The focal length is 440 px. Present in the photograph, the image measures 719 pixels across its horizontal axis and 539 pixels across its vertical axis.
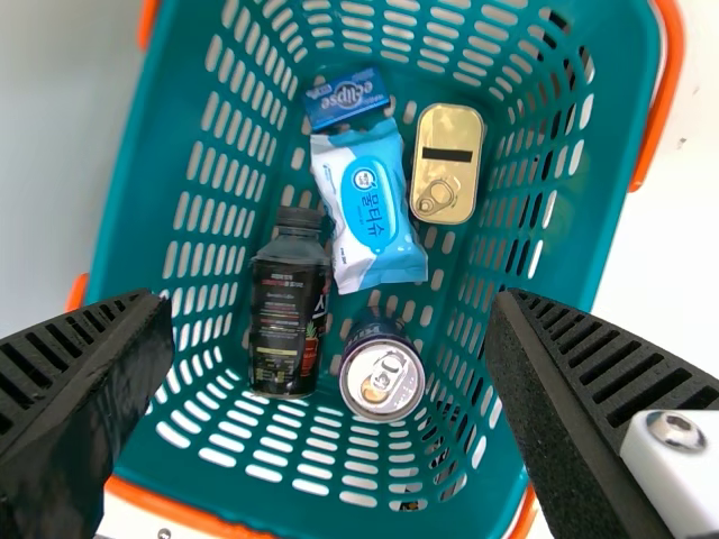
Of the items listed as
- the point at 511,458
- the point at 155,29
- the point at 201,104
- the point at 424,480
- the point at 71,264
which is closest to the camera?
the point at 155,29

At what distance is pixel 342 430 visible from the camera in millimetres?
377

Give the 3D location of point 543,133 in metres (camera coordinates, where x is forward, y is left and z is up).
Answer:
(0.318, -0.134, 0.095)

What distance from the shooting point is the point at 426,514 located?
0.919ft

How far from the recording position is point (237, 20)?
28.2cm

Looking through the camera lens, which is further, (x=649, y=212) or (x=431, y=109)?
(x=431, y=109)

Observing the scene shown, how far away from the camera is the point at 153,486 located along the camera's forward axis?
0.265 m

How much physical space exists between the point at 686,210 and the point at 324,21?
0.301 m

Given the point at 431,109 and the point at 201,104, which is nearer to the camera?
the point at 201,104

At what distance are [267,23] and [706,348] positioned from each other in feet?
1.246

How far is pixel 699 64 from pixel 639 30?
0.085 meters

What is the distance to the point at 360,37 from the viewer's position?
1.220ft

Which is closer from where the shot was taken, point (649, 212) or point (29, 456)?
point (29, 456)

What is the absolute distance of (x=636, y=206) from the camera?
285mm

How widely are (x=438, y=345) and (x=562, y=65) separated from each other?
246 mm

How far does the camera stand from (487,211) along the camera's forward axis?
379 mm

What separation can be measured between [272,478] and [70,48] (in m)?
0.323

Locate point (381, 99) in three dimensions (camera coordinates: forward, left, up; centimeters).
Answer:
(39.4, -2.0, 14.7)

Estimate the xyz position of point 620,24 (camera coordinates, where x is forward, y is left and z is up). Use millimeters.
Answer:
(240, -145, 132)

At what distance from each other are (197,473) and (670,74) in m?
0.357

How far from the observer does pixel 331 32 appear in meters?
0.368

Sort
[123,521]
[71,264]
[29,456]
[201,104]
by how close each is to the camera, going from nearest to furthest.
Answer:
1. [29,456]
2. [201,104]
3. [71,264]
4. [123,521]

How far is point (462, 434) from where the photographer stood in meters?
0.312
